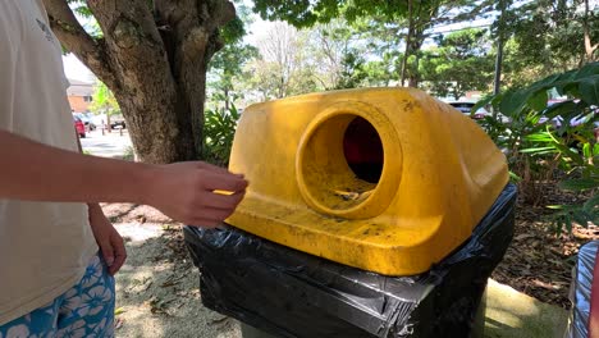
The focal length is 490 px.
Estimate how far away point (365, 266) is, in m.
0.936
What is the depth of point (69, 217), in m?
0.904
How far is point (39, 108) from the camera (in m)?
0.854
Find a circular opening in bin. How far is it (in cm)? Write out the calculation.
Location: (342, 165)
Endpoints: (344, 217), (352, 103)
Span in the image = sqrt((352 - 344)^2 + (217 - 103)^2) = 114 px
Physical span ≈ 26.6 cm
Depth = focal length * physical span / span in the image = 490 * 26.6 / 114 = 114.3 cm
